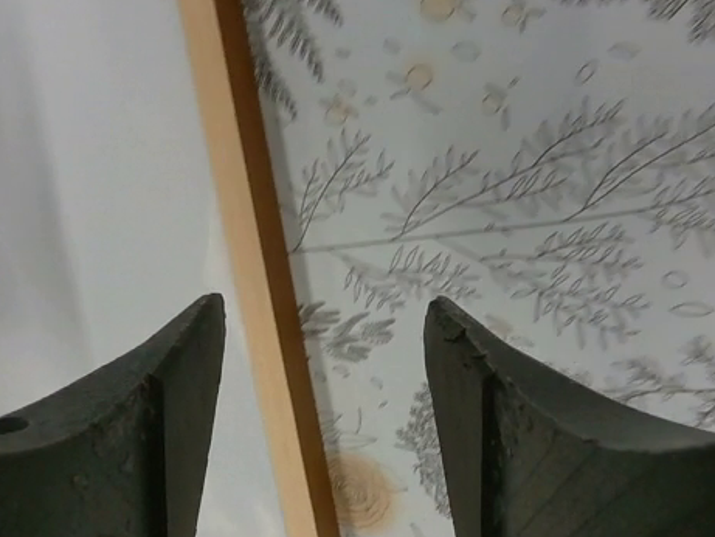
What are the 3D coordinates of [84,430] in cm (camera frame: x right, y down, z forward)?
(-3.3, 2.0, 7.2)

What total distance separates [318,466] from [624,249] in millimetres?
151

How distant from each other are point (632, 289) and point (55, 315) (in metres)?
0.26

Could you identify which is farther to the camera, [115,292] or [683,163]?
[115,292]

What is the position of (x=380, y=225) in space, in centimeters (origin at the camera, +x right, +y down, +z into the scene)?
(0.9, -1.6, 22.9)

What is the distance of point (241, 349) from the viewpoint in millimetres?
267

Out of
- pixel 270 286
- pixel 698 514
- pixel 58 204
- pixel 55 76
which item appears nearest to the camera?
pixel 698 514

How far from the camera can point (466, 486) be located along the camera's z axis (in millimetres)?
112

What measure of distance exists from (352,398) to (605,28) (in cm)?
16.5

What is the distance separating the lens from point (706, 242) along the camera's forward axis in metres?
0.20

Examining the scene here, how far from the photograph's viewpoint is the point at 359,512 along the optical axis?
27.2 cm

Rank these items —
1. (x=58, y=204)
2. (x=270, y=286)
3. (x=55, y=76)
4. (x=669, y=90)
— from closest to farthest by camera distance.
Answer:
(x=669, y=90), (x=270, y=286), (x=55, y=76), (x=58, y=204)

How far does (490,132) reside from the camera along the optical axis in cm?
20.6

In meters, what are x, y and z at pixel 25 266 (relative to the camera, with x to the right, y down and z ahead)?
(-0.167, -0.001, 0.297)

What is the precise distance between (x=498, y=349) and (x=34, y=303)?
27.1cm

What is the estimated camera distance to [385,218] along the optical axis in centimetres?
22.8

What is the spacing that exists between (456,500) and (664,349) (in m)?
0.12

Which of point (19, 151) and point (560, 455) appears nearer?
point (560, 455)

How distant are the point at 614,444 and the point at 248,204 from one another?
0.591ft

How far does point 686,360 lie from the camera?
20.8cm

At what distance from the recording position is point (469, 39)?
0.20 m

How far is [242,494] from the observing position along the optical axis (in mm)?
292
